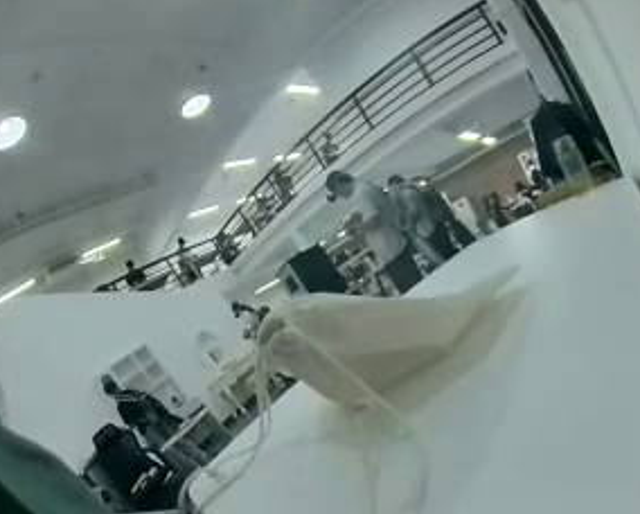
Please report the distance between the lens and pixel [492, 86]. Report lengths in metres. Approximately 5.14 meters.
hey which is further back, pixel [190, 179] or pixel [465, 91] Pixel [190, 179].
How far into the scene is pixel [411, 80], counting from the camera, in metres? Approximately 6.43 meters.
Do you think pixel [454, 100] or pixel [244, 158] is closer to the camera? Pixel [454, 100].
